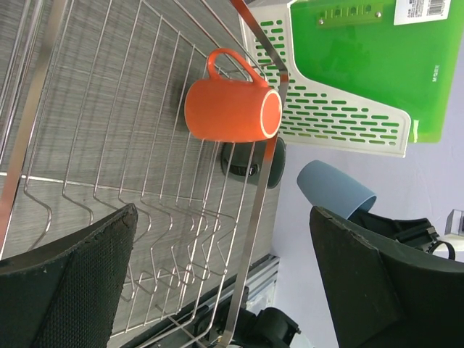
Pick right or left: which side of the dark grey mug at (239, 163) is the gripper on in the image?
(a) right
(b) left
b
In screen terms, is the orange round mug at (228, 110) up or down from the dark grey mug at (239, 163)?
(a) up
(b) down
a
